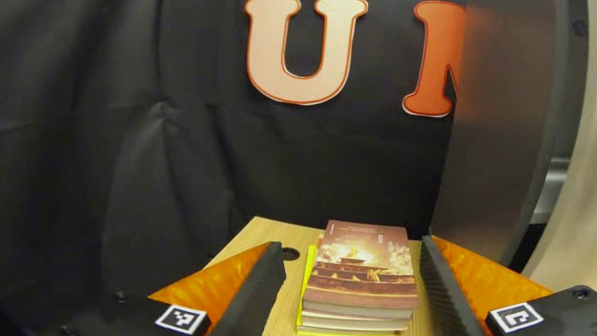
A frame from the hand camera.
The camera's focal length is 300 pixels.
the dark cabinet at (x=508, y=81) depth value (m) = 0.270
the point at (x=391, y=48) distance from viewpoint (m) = 0.639
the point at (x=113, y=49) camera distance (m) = 0.620
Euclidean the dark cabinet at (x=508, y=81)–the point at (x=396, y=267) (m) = 0.392
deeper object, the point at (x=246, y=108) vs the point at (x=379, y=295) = point at (x=246, y=108)
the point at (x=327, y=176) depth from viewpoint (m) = 0.813
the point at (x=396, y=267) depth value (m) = 0.488
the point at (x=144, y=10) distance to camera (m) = 0.653
